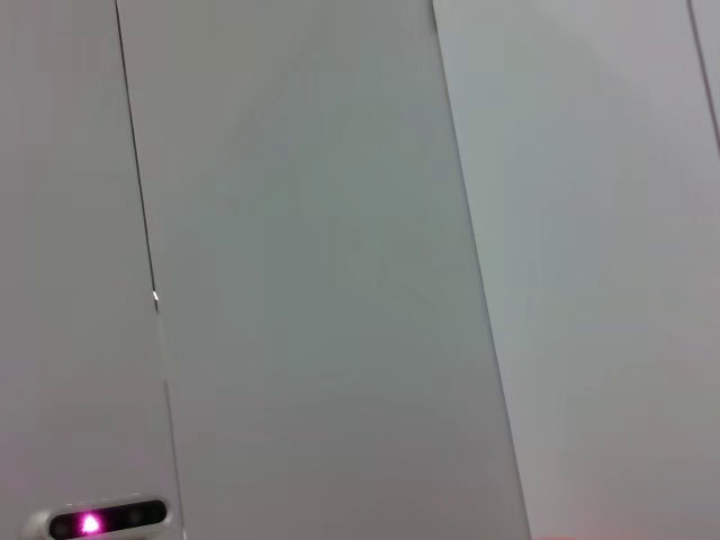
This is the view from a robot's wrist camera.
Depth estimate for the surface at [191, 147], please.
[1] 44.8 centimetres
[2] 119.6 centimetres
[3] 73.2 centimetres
3
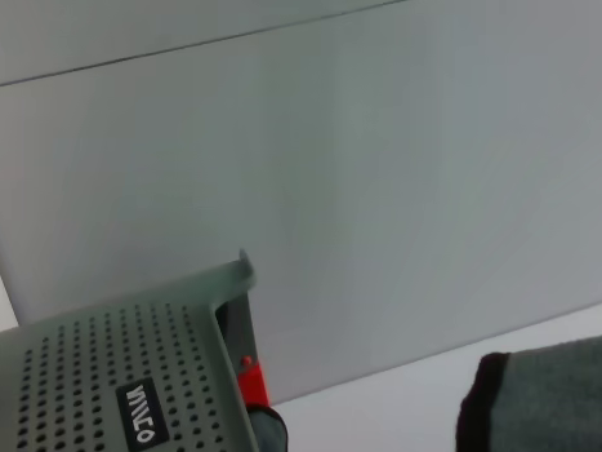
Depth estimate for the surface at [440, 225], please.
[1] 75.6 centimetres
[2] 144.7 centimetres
1
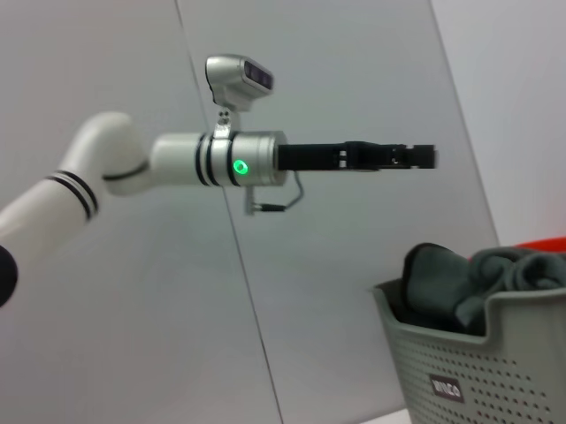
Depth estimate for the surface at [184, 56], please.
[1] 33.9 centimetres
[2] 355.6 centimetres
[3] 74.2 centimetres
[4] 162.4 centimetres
3
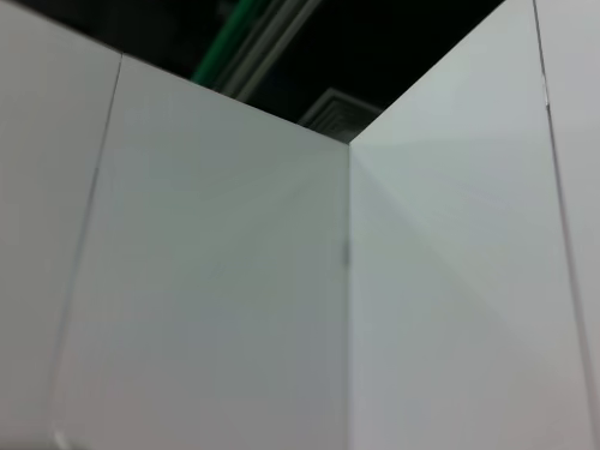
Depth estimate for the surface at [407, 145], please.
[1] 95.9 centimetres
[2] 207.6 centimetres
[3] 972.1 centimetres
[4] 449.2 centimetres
1
